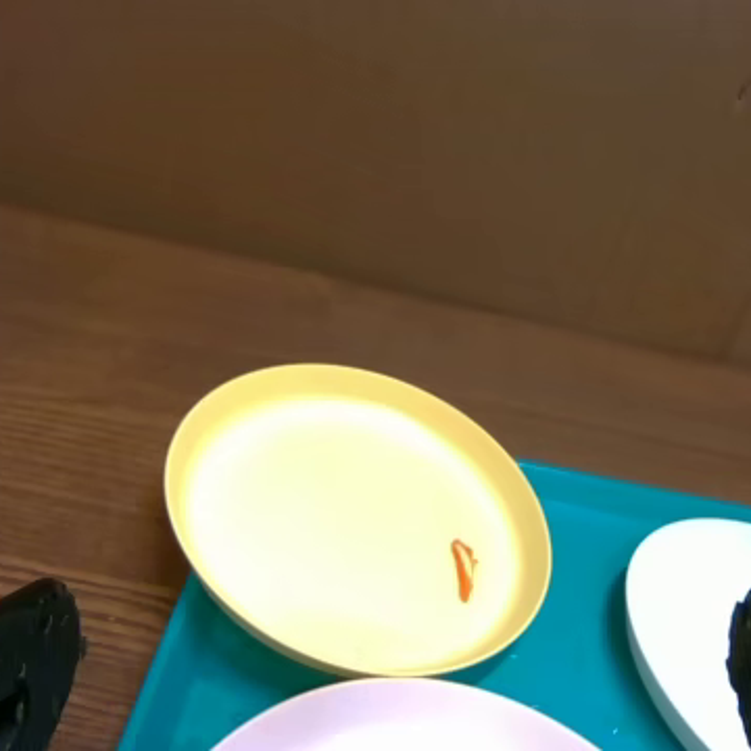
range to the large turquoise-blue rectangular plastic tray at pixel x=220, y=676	25.8 centimetres
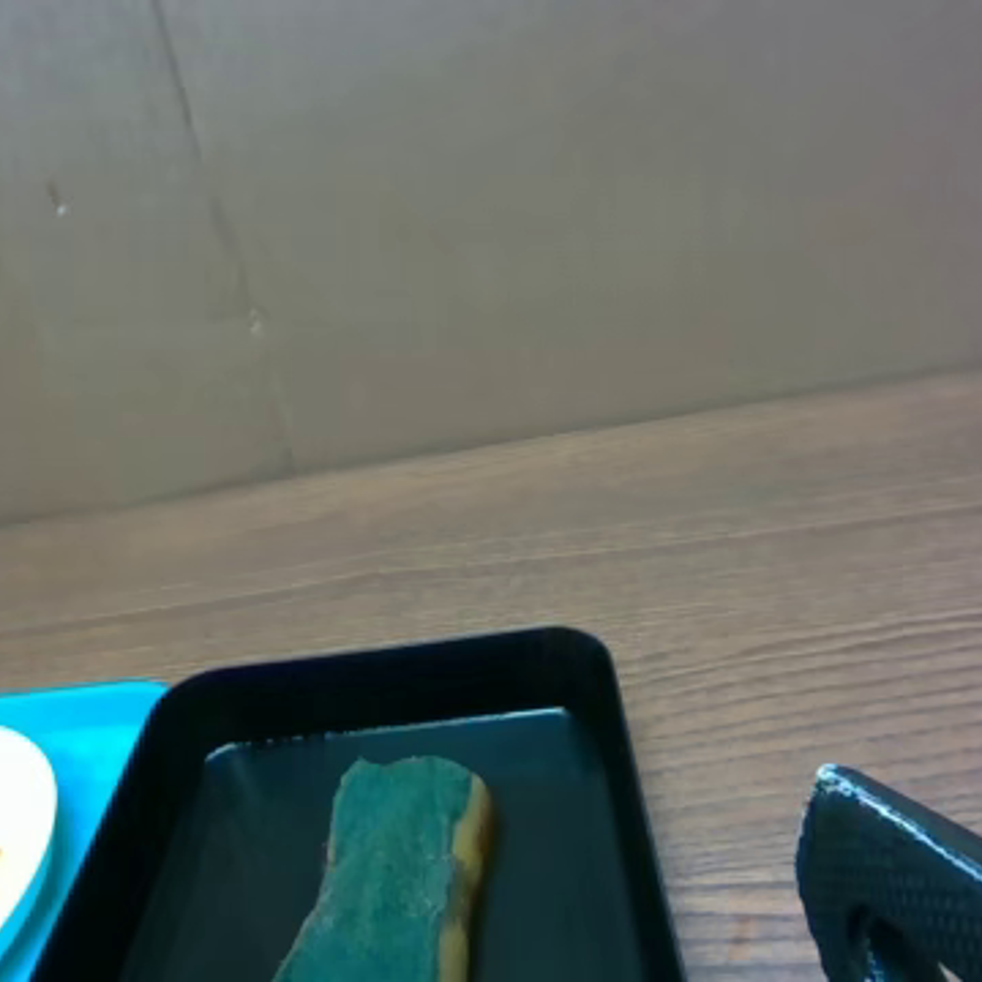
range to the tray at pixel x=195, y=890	32.3 centimetres
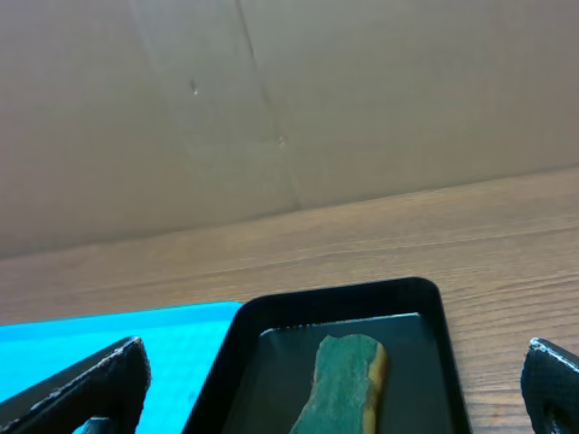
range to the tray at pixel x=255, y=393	32.3 centimetres
